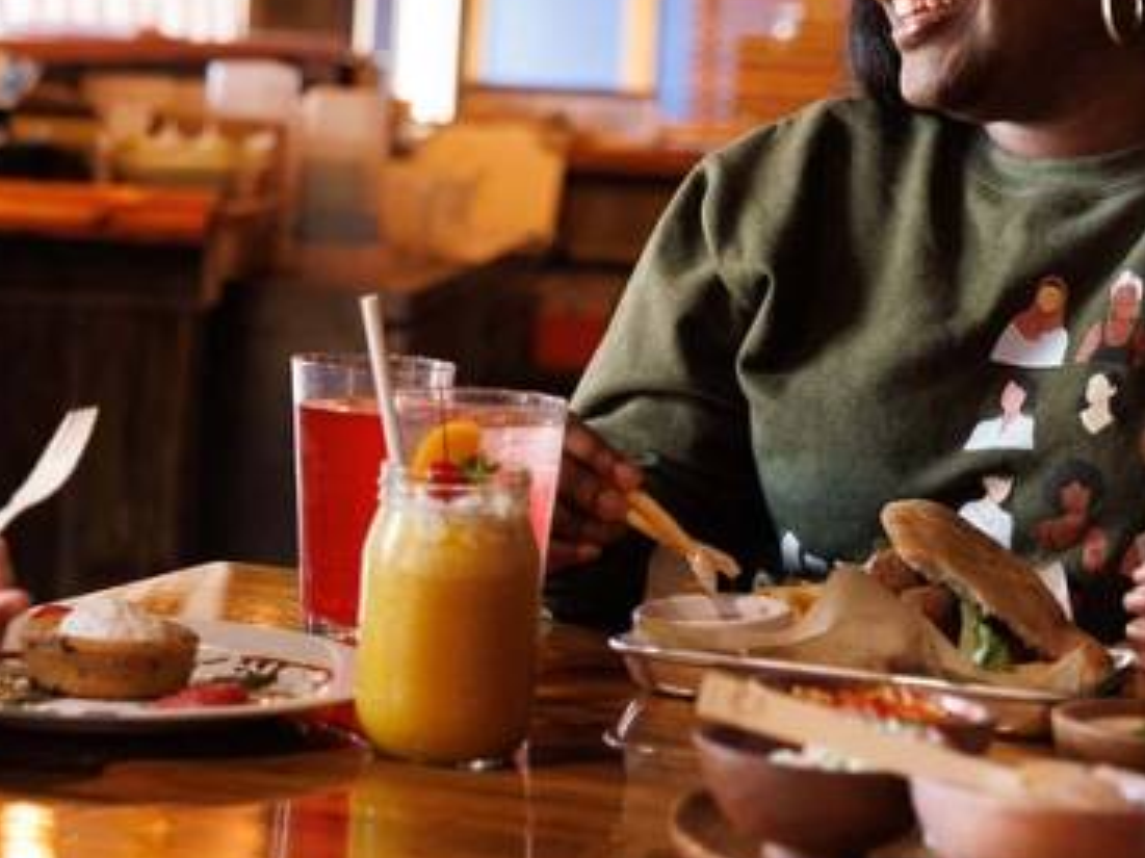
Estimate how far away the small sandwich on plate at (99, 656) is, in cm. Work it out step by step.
Edge pixels: (21, 643), (197, 657)
Real size ≈ 9.6 cm
Size in pixels = √((197 − 21)² + (657 − 643)²) = 177 px
Focal length ≈ 3100 px
Distance from the camera = focal length × real size / size in pixels = 3100 × 9.6 / 177 = 168.1 cm
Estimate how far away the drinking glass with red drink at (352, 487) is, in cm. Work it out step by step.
Edge pixels: (342, 354), (342, 641)
Real size ≈ 17.6 cm
Size in pixels = 641 − 354 = 287 px
Distance from the camera = focal length × real size / size in pixels = 3100 × 17.6 / 287 = 190.1 cm
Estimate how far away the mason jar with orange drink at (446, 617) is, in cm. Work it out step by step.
Edge pixels: (459, 483), (438, 767)
Real size ≈ 15.2 cm
Size in pixels = √((459 − 438)² + (767 − 483)²) = 285 px
Distance from the camera = focal length × real size / size in pixels = 3100 × 15.2 / 285 = 165.3 cm
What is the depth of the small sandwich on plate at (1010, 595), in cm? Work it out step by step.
Edge pixels: (894, 502), (1105, 683)
Real size ≈ 16.2 cm
Size in pixels = √((1105 − 894)² + (683 − 502)²) = 278 px
Distance from the camera = focal length × real size / size in pixels = 3100 × 16.2 / 278 = 180.6 cm
